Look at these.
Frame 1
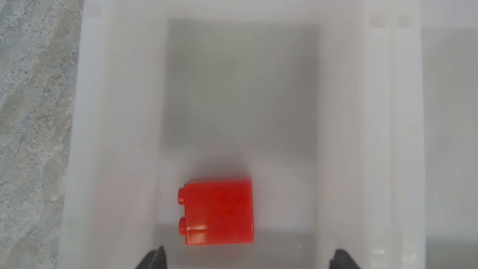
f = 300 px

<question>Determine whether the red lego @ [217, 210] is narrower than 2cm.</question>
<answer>no</answer>
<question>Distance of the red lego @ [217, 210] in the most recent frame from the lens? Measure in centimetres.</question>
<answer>16.4cm</answer>
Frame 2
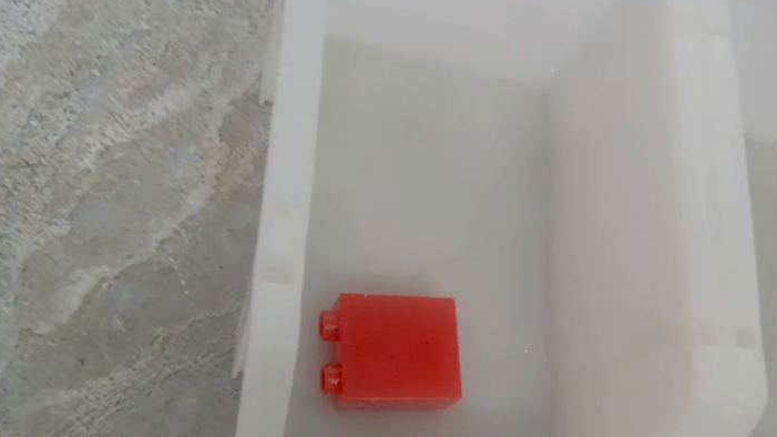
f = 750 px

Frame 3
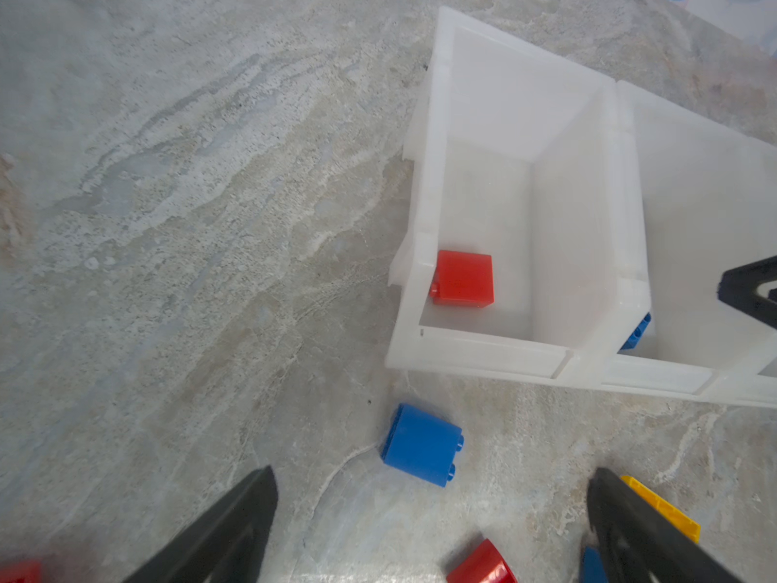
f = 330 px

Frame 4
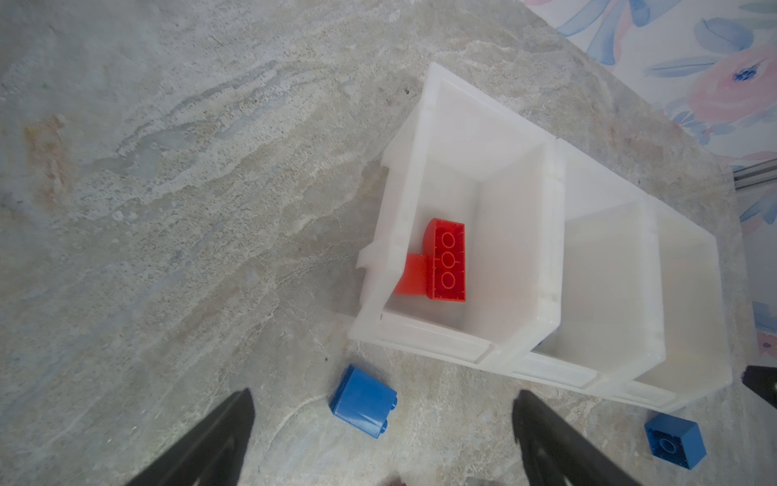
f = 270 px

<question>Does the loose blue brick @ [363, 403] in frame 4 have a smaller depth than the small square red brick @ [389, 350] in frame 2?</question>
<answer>yes</answer>
